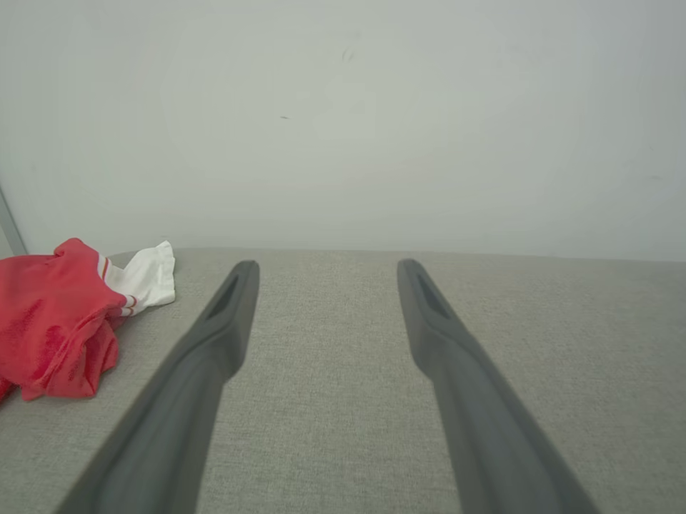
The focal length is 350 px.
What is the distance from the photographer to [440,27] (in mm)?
515

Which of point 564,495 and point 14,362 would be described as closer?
point 564,495

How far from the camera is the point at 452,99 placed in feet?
1.83

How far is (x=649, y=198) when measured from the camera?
612 mm

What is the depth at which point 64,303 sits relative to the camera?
280 millimetres

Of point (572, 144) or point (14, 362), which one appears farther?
point (572, 144)

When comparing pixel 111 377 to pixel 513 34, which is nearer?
pixel 111 377

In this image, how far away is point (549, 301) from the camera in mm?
360

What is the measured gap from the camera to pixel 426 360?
82mm

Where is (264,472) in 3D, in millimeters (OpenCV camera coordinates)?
(-48, 131, 213)

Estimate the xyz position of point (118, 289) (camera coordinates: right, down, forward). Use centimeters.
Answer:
(-23.8, 3.5, 36.5)

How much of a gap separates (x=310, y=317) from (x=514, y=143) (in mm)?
474

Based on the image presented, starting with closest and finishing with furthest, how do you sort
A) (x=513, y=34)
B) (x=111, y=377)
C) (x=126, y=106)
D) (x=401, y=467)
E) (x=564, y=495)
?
(x=564, y=495)
(x=401, y=467)
(x=111, y=377)
(x=513, y=34)
(x=126, y=106)

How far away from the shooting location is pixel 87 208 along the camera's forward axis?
69.3 cm

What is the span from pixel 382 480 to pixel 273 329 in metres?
0.16

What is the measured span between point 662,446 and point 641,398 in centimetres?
4.0

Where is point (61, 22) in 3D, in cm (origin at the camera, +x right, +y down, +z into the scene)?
(-46.7, -38.9, 53.5)

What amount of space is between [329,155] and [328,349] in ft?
1.33

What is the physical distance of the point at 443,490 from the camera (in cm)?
20.3

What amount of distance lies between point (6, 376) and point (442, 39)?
2.112 ft

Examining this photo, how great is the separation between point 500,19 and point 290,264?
1.575 feet

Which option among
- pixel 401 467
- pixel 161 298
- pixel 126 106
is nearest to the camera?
pixel 401 467

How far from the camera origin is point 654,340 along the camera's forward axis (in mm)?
306
